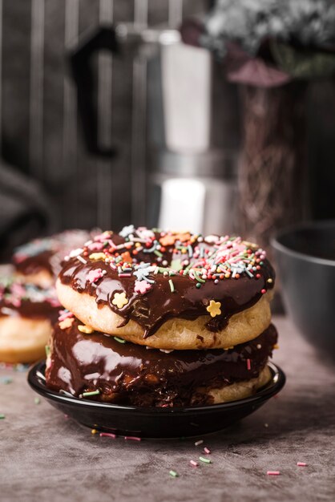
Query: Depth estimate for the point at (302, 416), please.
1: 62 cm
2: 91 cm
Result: 1
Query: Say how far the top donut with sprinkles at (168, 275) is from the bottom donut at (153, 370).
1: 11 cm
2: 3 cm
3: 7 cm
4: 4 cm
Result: 4
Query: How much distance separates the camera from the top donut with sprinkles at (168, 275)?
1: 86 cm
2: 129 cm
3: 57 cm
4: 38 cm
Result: 3
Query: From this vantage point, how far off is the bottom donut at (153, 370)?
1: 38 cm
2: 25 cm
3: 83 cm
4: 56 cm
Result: 4
